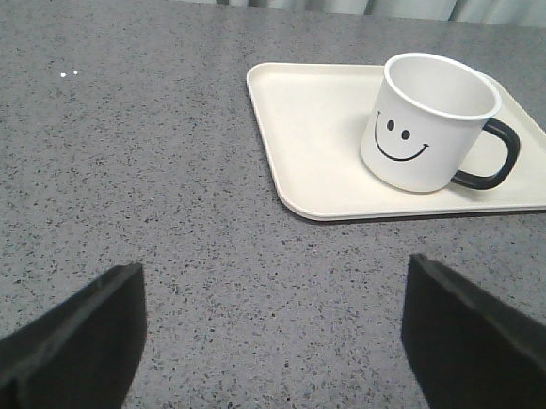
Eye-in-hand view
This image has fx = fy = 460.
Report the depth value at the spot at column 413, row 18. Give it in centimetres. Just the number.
68.3
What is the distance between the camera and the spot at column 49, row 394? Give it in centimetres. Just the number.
7.2
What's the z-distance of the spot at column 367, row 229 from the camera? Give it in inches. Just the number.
14.4
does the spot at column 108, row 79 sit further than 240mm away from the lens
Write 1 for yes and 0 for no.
1
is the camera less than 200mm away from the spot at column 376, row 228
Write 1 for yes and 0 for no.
0
